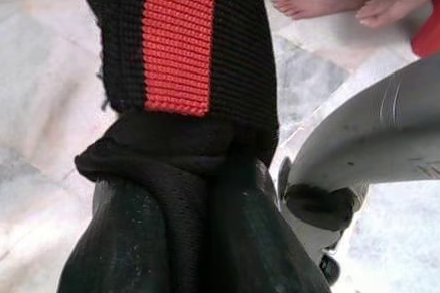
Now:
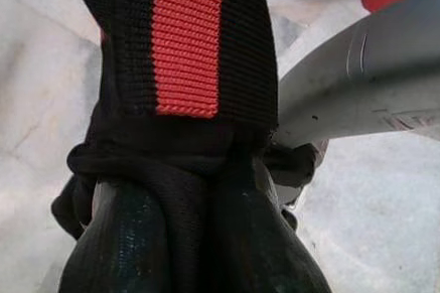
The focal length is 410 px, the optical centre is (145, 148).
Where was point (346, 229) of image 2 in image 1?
[394, 279]
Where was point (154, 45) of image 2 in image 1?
moved
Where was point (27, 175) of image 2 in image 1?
[73, 206]
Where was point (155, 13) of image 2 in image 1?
moved
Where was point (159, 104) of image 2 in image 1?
moved
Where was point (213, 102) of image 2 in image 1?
moved
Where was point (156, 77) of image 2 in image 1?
moved
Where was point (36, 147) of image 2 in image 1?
[83, 179]
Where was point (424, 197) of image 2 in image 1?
out of view
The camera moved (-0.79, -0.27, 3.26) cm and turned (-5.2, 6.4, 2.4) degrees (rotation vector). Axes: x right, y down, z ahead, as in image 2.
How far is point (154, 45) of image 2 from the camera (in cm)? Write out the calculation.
In image 1: it moved, so can't triangulate
Estimated depth ≈ 6.9 cm
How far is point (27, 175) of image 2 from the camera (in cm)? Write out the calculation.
In image 1: (73, 206)
Lens distortion: small
Without the rotation = (73, 206) rotated by (5.2, -6.4, -2.4) degrees = (27, 173)
Disparity in y = 173 − 175 = -2 px, too small to triangulate
Estimated depth ≈ 84.6 cm
